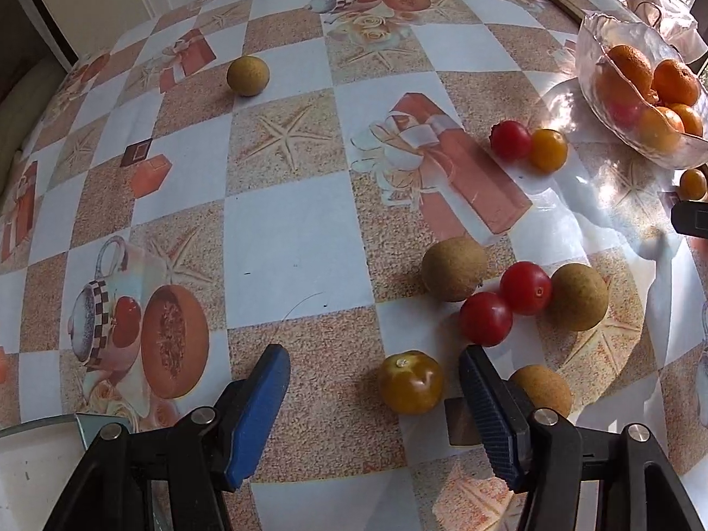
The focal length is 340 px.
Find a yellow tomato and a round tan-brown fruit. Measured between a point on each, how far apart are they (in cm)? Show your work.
Yellow tomato: at (410, 379), depth ~ 10.6 cm
Round tan-brown fruit: at (455, 263), depth ~ 11.5 cm
Difference in the image plane ~ 4.2 cm
Depth difference = 11.5 - 10.6 = 0.9 cm
Total distance = sqrt(difference in the image plane**2 + depth difference**2) = sqrt(4.2**2 + 0.9**2) = 4.3 cm
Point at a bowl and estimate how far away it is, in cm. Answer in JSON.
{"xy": [615, 101], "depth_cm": 13.6}
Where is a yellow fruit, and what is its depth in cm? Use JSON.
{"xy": [247, 74], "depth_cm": 16.4}
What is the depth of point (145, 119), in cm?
18.7
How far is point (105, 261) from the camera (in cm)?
14.6
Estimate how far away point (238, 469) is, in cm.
6.0
